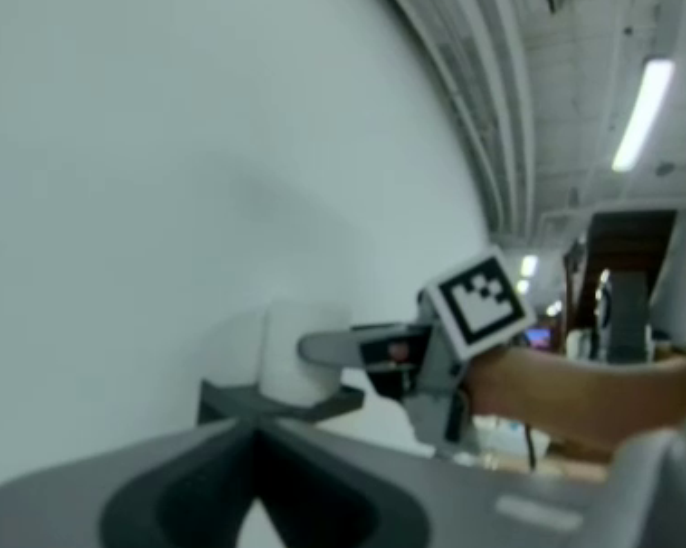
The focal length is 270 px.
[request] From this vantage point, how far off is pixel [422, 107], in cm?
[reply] 106.0 centimeters
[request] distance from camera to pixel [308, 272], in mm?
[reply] 371 millimeters
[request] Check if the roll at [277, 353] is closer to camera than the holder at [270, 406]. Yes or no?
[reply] no
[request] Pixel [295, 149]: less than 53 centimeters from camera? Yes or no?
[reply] yes
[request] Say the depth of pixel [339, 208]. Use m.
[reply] 0.445 meters
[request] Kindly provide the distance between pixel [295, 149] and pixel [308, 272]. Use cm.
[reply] 17.4 centimeters
